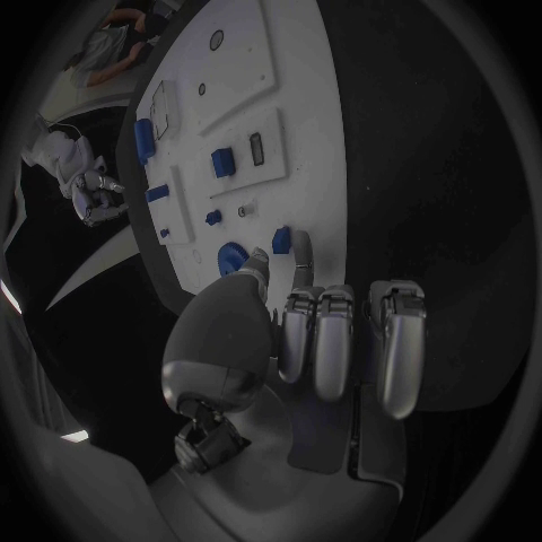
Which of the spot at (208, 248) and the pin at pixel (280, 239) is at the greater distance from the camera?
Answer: The spot at (208, 248) is further away.
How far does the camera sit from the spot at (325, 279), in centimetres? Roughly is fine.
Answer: It's 16 centimetres away.
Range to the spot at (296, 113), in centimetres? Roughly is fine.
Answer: 10 centimetres, roughly.
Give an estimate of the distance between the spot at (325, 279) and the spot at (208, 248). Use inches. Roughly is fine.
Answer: ~7 inches
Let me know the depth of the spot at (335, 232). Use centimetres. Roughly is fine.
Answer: It's 13 centimetres away.
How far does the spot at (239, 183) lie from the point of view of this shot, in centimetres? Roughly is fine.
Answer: I'd estimate 15 centimetres.
